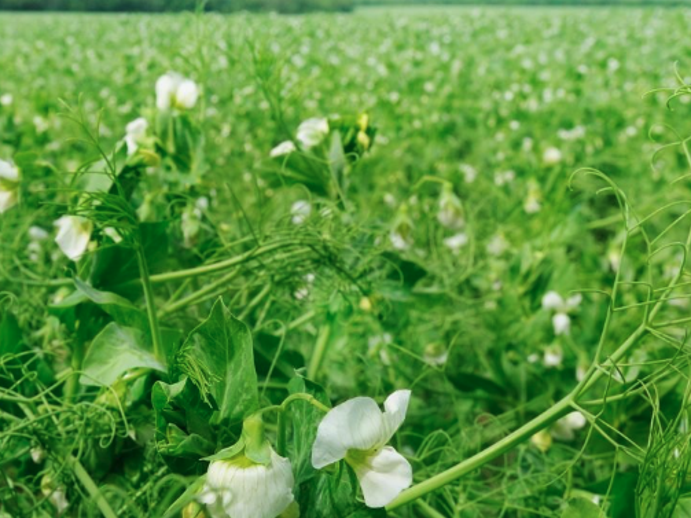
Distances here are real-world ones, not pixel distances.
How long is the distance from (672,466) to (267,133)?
9.12 feet

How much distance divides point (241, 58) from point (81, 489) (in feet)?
1.44

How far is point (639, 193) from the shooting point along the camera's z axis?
252 centimetres

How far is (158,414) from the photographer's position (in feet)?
1.04

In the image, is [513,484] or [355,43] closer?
[513,484]

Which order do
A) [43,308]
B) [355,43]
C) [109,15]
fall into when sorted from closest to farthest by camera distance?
[43,308], [355,43], [109,15]

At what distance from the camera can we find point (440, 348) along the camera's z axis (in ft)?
2.43

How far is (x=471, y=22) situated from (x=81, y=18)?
5.99m

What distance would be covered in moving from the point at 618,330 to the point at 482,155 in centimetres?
223

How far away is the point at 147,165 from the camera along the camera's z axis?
55cm

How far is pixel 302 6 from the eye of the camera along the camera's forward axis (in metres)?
18.8

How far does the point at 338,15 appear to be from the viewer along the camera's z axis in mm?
12034

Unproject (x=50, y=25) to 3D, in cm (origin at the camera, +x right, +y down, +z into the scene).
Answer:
(-350, -277, 1025)

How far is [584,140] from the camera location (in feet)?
10.3

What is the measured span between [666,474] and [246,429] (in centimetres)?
16

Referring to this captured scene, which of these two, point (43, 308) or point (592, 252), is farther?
point (592, 252)

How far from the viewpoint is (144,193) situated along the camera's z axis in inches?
23.5

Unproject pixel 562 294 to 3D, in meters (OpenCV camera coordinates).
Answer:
(0.22, 0.04, 0.83)

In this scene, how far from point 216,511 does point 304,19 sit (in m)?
10.4

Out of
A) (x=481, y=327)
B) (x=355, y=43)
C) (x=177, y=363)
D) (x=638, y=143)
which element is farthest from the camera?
(x=355, y=43)

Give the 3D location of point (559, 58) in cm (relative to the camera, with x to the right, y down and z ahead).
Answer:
(168, -157, 656)

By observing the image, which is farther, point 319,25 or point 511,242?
point 319,25

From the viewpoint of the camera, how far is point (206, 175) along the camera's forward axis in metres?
0.73
